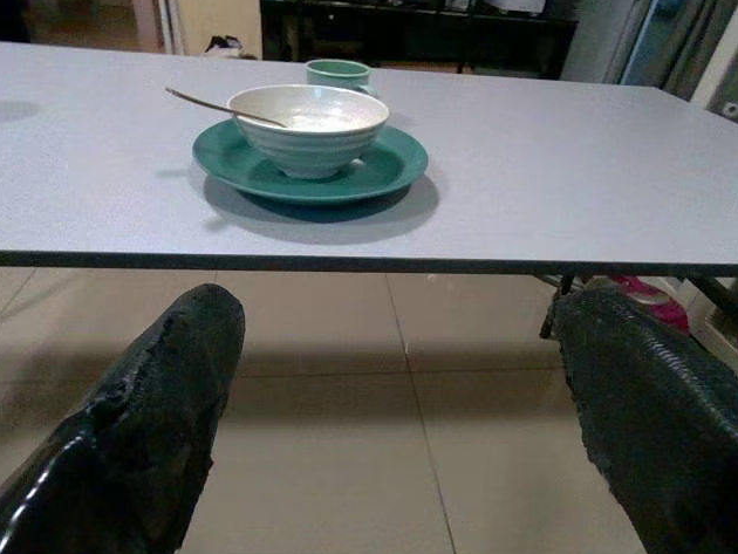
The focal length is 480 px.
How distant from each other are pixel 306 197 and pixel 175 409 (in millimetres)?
314

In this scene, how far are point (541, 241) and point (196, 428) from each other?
0.370 meters

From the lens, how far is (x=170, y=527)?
0.225ft

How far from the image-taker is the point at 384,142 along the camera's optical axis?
480mm

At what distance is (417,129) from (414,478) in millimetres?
631

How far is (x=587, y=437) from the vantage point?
88mm

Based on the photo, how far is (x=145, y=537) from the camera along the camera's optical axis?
0.208 ft

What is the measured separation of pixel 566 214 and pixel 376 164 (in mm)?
185

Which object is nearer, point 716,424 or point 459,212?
point 716,424

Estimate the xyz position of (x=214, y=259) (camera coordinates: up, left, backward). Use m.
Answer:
(0.013, 0.111, -0.341)

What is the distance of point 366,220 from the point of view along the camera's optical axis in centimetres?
39.5

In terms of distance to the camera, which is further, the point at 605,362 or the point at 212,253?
the point at 212,253

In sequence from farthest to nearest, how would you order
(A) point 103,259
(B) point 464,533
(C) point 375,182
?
(B) point 464,533, (C) point 375,182, (A) point 103,259

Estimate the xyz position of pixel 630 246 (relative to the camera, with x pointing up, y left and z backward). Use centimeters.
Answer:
(2.6, -22.5, -40.6)

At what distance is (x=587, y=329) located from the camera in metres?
0.086

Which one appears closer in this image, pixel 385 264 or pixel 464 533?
pixel 385 264

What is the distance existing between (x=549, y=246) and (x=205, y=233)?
27.7 cm

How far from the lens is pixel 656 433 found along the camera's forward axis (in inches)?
2.71

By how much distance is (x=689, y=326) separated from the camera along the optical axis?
1.221 m

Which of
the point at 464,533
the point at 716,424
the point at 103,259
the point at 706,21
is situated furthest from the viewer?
the point at 706,21

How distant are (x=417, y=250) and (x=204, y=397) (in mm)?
301

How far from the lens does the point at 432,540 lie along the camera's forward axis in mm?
812

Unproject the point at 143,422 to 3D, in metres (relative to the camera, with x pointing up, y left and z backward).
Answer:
(-0.019, 0.029, -0.061)
